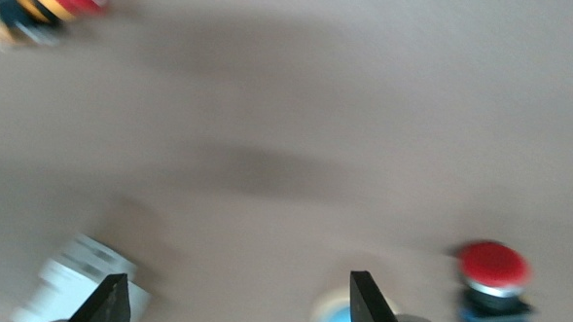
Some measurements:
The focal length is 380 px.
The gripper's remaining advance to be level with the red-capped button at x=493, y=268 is 0.06m.
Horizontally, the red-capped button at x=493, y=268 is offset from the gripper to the right.
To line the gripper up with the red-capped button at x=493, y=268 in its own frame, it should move 0.15m right and 0.03m down.
